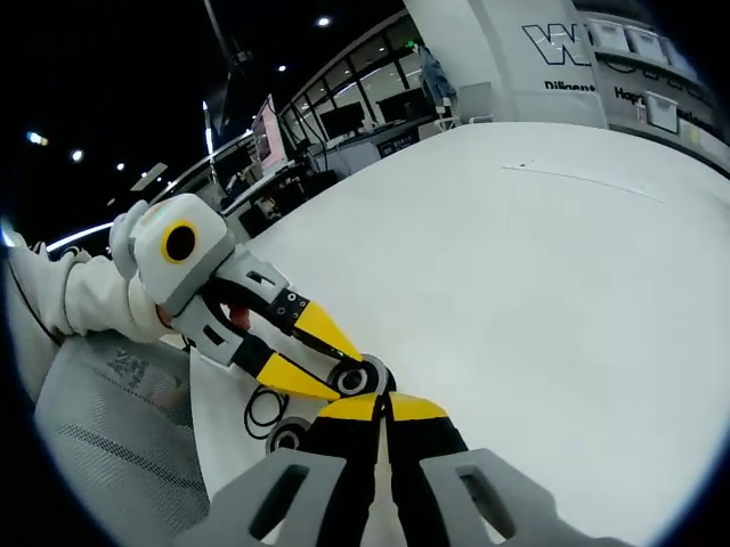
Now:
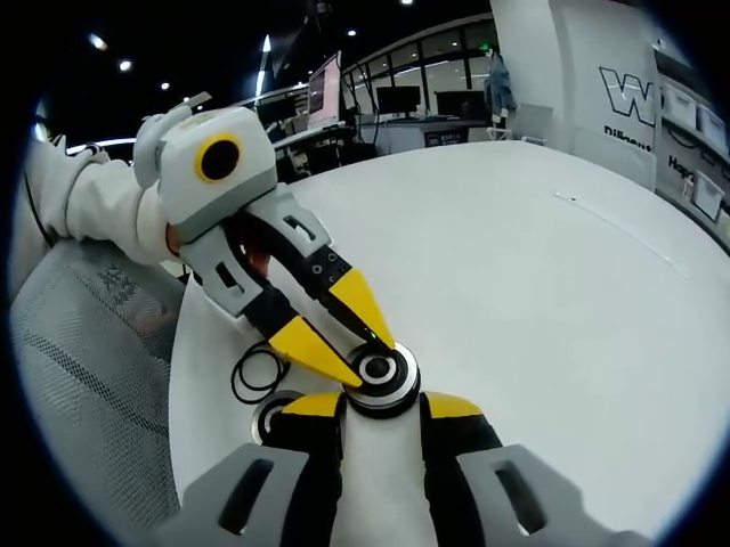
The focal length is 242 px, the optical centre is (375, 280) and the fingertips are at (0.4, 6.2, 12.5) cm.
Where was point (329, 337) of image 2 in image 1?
[306, 365]
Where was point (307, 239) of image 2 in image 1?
[269, 287]
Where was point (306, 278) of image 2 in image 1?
[276, 320]
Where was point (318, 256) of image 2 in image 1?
[280, 299]
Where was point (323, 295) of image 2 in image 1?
[293, 331]
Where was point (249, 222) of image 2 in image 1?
[221, 285]
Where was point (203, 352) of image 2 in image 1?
[218, 407]
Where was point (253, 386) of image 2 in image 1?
[263, 423]
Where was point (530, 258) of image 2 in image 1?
[486, 238]
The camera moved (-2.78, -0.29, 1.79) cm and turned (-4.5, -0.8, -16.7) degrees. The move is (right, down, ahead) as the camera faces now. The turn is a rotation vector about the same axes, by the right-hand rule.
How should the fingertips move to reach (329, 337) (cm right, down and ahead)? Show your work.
In image 1: (306, 365)
Lens distortion: too large to triangulate
Depth ≈ 16.7 cm
Right of the camera ≈ -3.3 cm
Down from the camera ≈ 4.1 cm
From the fingertips = (right, down, depth) - fingertips = (-3.3, 4.1, 16.7) - (0.4, 6.2, 12.5) = (-3.7, -2.1, 4.2) cm
Would the fingertips close on that exact spot? no
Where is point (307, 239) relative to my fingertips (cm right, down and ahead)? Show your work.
In image 1: (269, 287)
Lens distortion: too large to triangulate
Depth ≈ 13.6 cm
Right of the camera ≈ -4.0 cm
Down from the camera ≈ -2.4 cm
From the fingertips = (right, down, depth) - fingertips = (-4.0, -2.4, 13.6) - (0.4, 6.2, 12.5) = (-4.4, -8.6, 1.1) cm
Would the fingertips close on that exact spot? no
